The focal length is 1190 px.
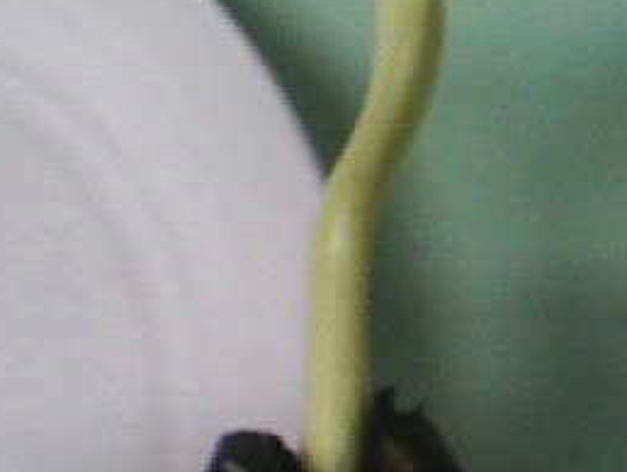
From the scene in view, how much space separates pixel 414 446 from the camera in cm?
10.7

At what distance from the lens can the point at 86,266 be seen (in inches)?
8.65

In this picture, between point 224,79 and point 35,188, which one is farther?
point 35,188

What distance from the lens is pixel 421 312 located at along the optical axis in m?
0.216

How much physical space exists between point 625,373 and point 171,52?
3.81 inches

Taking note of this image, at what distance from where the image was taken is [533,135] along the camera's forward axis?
0.221 m

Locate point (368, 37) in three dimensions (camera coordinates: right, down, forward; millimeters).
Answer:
(10, -38, 227)

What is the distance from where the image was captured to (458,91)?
0.223 m

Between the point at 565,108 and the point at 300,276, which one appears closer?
the point at 300,276

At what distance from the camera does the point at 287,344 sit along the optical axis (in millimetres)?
200

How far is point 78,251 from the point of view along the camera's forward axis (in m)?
0.220

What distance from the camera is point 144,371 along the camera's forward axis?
217 mm

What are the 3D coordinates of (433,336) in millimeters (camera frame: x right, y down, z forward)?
(22, 18, 215)

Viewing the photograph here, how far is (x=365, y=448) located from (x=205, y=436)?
103 mm

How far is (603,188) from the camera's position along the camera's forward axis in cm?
21.8

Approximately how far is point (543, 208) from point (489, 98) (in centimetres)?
2.3

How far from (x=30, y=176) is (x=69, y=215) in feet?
0.035

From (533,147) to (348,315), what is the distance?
0.350 feet

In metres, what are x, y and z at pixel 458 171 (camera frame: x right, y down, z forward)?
(0.027, -0.012, 0.220)
